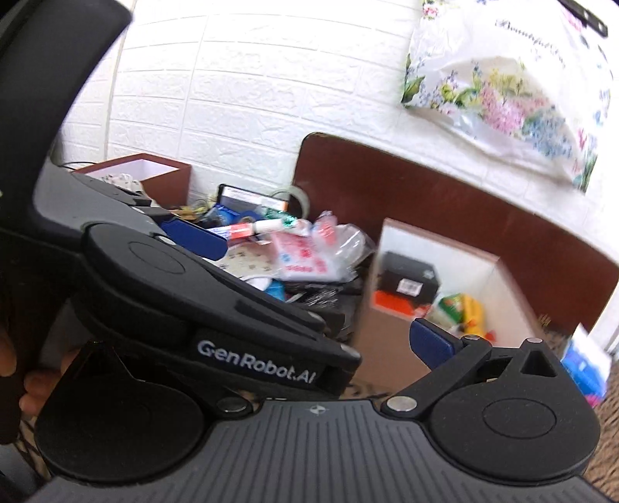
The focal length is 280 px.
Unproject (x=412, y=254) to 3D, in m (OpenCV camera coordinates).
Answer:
(0.199, 0.011, 0.563)

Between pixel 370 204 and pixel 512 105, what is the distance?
357 mm

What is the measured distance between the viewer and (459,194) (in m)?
0.508

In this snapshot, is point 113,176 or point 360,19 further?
point 360,19

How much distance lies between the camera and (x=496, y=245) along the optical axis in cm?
51.5

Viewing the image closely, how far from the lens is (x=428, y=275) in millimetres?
488

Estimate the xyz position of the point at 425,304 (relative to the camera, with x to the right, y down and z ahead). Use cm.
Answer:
(19.7, 9.7, 47.8)

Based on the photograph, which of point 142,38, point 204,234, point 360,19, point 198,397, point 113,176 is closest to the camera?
point 198,397

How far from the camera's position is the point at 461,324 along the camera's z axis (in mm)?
474

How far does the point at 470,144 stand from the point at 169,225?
0.552 m

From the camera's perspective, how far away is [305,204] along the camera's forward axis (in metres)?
0.573

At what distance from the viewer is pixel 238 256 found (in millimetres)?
377

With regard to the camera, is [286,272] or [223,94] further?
[223,94]

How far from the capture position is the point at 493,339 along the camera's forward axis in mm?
425

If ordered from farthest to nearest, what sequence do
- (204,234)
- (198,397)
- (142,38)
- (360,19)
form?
(142,38) > (360,19) > (204,234) > (198,397)

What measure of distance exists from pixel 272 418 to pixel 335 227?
0.467 meters

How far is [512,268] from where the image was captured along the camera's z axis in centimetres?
51.7

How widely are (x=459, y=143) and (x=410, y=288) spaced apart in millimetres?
305

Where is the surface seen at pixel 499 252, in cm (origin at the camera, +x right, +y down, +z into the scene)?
(38.9, 0.5, 51.7)

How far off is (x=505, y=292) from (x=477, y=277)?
97 mm

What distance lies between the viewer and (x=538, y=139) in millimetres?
404

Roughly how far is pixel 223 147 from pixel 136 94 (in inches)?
14.63
